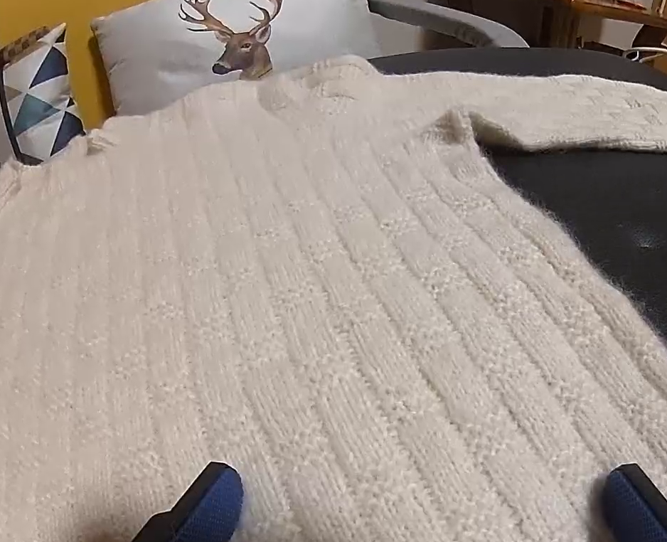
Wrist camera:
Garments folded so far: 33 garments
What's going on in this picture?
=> A cream knitted sweater is spread out on a dark surface with decorative pillows behind it, while two blue-padded gripper tips show at the bottom edge.
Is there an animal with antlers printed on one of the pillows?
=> Yes, a deer with antlers is printed on the pale pillow.
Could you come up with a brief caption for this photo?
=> Cream knit laid out flat
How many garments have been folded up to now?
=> 33 garments
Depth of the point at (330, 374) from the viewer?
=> Roughly 12.6 cm
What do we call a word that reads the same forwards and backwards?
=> A word that reads the same in both directions is called a palindrome.
